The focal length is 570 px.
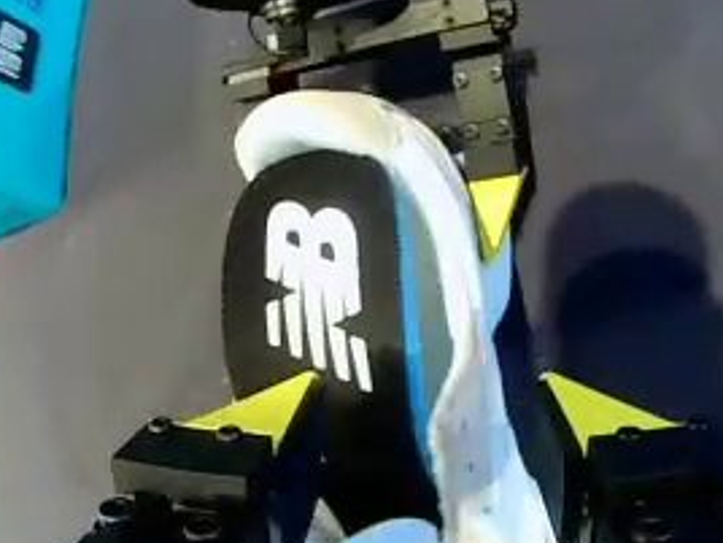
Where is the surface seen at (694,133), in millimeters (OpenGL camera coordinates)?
(149, 57, -219)

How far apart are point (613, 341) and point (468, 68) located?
0.431 ft

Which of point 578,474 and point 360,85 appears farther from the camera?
point 360,85

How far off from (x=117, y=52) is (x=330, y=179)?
0.315 m

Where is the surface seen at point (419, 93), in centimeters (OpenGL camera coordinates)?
(2.9, 8.9, -27.5)

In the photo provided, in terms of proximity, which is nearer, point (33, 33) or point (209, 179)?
point (209, 179)

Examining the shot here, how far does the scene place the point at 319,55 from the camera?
219 millimetres

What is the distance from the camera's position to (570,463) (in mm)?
90

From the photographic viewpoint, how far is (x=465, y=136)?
0.692ft

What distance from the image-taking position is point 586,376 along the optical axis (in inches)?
9.18

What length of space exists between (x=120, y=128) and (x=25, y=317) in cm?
17.5

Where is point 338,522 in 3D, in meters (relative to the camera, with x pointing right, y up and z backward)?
(-0.008, -0.075, -0.159)

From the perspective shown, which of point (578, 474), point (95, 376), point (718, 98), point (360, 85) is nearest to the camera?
point (578, 474)

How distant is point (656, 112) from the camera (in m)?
0.228

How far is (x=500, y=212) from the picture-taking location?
20.9 centimetres

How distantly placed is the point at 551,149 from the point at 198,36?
0.247 meters

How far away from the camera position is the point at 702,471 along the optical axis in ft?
0.244

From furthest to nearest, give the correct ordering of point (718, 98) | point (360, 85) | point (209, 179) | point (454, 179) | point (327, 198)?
point (209, 179)
point (360, 85)
point (718, 98)
point (454, 179)
point (327, 198)

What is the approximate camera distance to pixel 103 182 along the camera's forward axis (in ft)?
1.231

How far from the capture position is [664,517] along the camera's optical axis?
2.69 inches

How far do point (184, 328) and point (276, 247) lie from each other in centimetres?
18.1

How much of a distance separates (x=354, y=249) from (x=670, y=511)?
0.363ft

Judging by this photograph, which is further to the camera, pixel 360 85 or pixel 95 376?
pixel 95 376
